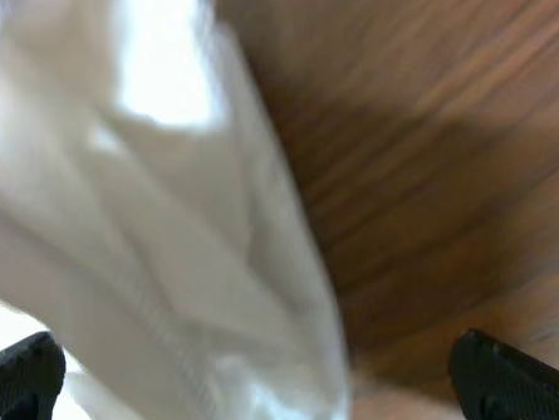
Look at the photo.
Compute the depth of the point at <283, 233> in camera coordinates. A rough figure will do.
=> Roughly 5in from the viewpoint.
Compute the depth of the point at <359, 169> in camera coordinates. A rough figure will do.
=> Roughly 5in from the viewpoint.
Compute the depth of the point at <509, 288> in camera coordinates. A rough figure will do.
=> Roughly 4in from the viewpoint.
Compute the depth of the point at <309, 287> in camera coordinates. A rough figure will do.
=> Roughly 5in from the viewpoint.
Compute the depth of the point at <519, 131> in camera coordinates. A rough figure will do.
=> Roughly 4in from the viewpoint.
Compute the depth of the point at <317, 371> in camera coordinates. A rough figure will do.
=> Roughly 5in from the viewpoint.
